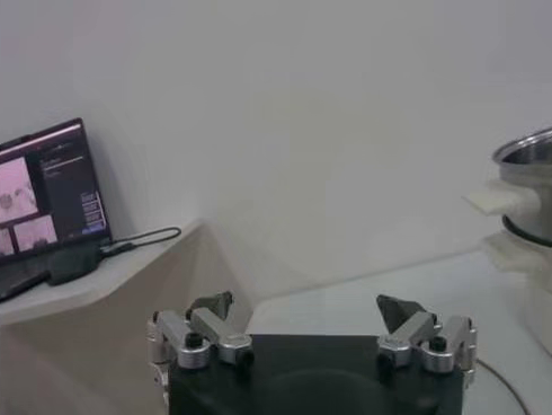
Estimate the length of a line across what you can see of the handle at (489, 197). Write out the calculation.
True size: about 6.9 cm
Edge pixels: (463, 197), (539, 197)
Size in pixels = 539 - 463 = 76 px
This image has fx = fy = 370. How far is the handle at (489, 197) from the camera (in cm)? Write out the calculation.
Depth = focal length * true size / size in pixels = 370 * 6.9 / 76 = 33.6 cm
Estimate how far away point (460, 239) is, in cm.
70.1
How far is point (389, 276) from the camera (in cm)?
70.5
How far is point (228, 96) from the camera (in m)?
0.71
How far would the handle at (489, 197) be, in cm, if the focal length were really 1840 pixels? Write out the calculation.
Depth = focal length * true size / size in pixels = 1840 * 6.9 / 76 = 167.1 cm
